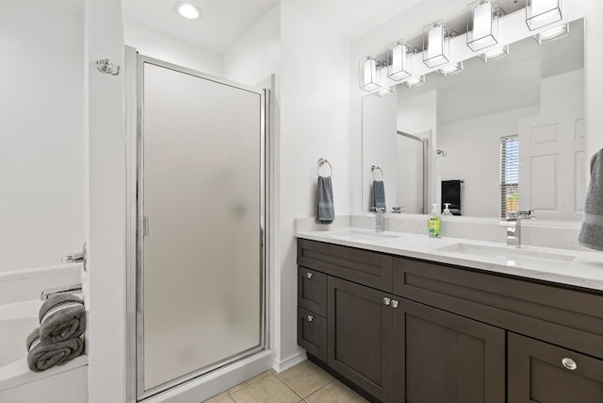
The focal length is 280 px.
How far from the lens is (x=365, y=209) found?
2312 mm

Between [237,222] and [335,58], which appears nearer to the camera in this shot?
[237,222]

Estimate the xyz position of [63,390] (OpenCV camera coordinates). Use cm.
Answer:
(-104, 82, 121)

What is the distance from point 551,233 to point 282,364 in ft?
5.78

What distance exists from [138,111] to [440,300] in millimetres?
1735

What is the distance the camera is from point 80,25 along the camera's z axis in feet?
6.51

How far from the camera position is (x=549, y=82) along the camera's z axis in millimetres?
1441

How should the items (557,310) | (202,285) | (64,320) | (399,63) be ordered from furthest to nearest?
(399,63), (202,285), (64,320), (557,310)

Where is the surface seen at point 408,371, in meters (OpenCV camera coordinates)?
(0.52, 0.83, 1.35)

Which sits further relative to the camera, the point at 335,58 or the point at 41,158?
the point at 335,58

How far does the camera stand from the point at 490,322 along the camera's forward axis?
1.08 meters

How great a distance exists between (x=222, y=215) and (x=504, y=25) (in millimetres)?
1988

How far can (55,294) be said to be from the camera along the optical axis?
1.48 m

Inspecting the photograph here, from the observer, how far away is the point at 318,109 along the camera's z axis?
7.11 feet

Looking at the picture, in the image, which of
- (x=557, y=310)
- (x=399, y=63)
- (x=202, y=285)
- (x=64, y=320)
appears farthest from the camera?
(x=399, y=63)

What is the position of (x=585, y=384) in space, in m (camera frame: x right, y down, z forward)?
(0.90, 0.58, 0.88)

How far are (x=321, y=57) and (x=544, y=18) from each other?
134 cm

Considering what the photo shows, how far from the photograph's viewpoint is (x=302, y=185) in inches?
81.0

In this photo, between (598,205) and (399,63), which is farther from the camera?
(399,63)

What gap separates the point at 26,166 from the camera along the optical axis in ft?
5.96

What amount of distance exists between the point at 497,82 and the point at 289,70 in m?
1.30

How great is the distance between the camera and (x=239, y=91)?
1827 mm

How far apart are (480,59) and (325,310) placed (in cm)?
182
